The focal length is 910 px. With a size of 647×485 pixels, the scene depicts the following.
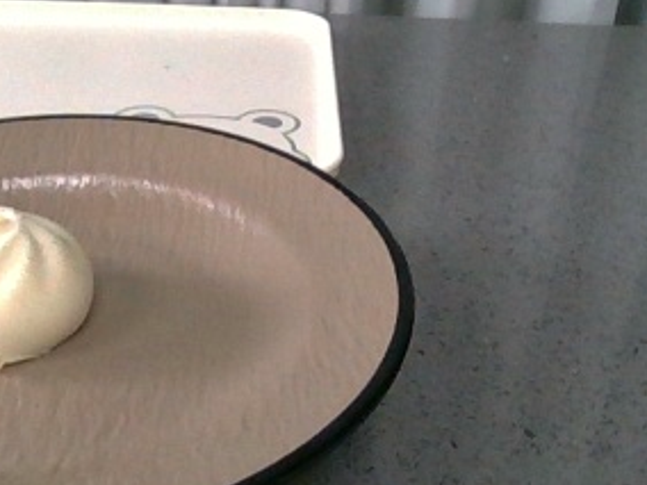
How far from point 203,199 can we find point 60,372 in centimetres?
9.7

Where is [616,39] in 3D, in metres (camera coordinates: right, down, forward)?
(0.213, -0.149, 0.685)

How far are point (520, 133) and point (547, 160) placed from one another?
3.9 centimetres

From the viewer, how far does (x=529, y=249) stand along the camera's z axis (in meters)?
0.401

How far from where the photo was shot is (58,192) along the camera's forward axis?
34.9cm

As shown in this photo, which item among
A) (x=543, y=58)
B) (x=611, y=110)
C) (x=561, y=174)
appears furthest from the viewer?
(x=543, y=58)

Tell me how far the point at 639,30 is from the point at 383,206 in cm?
38.0

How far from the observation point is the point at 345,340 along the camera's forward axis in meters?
0.261

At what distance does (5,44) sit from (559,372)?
43.8 cm

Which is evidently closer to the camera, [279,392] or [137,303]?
[279,392]

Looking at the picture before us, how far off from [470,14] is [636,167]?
0.280 metres

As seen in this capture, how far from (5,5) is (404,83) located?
0.958 ft

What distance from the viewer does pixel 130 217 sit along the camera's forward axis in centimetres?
34.2

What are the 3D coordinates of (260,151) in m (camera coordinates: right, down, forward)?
(-0.025, -0.035, 0.350)

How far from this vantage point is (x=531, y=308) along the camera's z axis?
361 mm

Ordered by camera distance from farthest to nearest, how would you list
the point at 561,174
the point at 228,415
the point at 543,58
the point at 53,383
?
the point at 543,58 > the point at 561,174 > the point at 53,383 > the point at 228,415

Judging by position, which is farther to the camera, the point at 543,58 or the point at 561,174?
the point at 543,58

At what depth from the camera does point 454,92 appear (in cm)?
57.1

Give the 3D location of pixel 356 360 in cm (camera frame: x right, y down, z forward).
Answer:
(0.9, 3.2, 24.8)

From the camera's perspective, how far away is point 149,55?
1.922ft

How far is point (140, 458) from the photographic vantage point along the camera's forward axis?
23.1 centimetres

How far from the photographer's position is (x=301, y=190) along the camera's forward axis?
332mm

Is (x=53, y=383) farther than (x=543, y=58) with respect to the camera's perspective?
No
